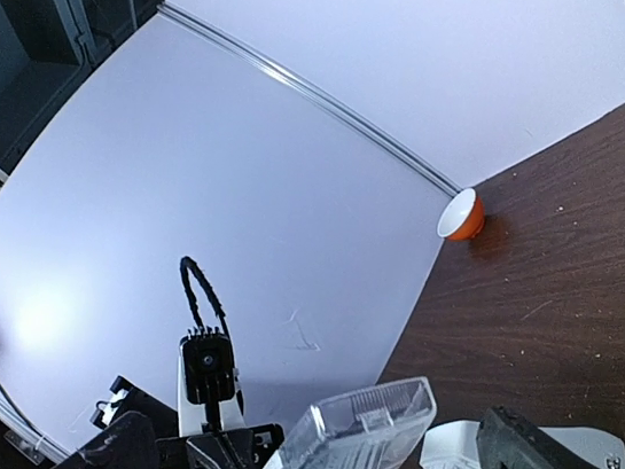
Question: Estimate the distance from the camera to the spot at (608, 455). Measure in centimetres.
Answer: 21.4

Question: distance from camera to the spot at (440, 76) in centimetres?
Answer: 68.1

Question: Checking: how far is the spot at (78, 253) from my camera right now in centimetres?
Answer: 72.1

Question: The spot at (21, 173) is it farther from camera than the spot at (599, 341)? (Y/N)
Answer: Y

Question: Which has the larger depth value, the spot at (151, 63) or the spot at (15, 48)?
Answer: spot at (15, 48)

Question: Length of the straight line joining the spot at (599, 341) and the spot at (15, 48) in centimetres?
Answer: 375.4

Question: distance from the spot at (21, 173) to the spot at (151, 63) in centimetres?
Answer: 41.6

Question: How far is the spot at (78, 253) away from the spot at (608, 455) in centimetres?
Answer: 89.9

